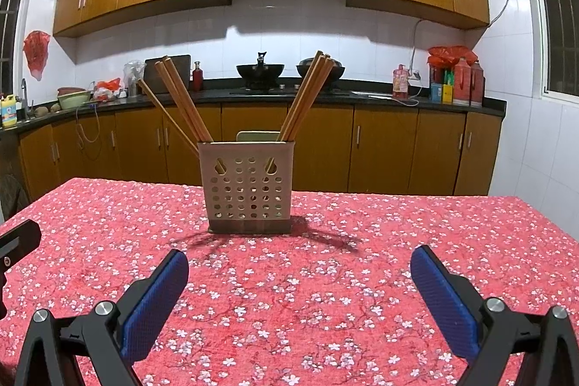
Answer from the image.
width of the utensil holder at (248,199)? ~126 mm
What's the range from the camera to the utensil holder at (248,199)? ~379 mm
